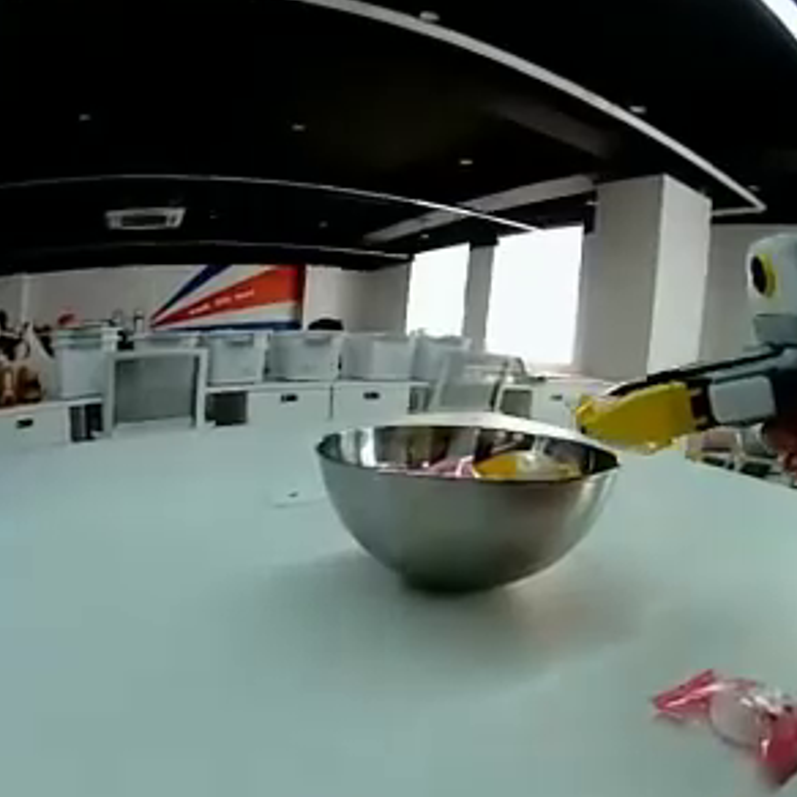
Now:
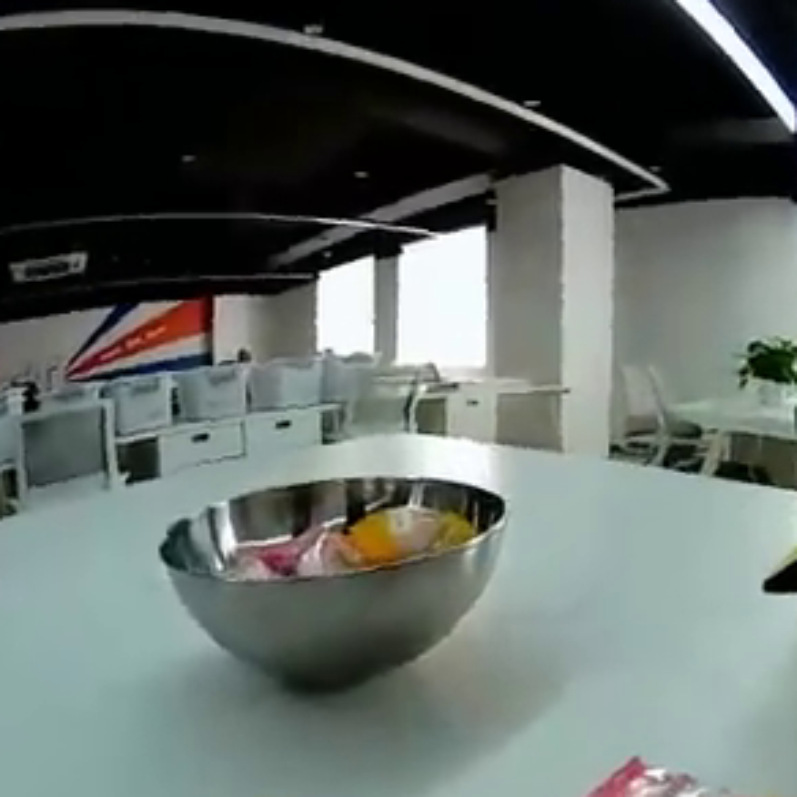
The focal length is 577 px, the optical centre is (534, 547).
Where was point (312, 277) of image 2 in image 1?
[407, 257]
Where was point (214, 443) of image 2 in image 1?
[302, 404]
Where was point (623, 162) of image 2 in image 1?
[723, 178]
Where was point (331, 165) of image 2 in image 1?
[436, 150]
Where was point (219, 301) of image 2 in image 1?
[311, 271]
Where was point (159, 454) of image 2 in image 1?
[247, 408]
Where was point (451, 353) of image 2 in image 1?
[538, 349]
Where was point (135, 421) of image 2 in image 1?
[226, 373]
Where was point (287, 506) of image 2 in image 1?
[424, 440]
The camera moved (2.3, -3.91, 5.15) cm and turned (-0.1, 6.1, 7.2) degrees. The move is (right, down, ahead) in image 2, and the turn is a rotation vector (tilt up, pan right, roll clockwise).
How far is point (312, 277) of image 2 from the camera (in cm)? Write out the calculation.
In image 1: (407, 257)
Lens distortion: too large to triangulate
Estimated depth ~ 596.4 cm
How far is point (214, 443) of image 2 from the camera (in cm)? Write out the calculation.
In image 1: (302, 404)
Lens distortion: too large to triangulate
Estimated depth ~ 214.7 cm
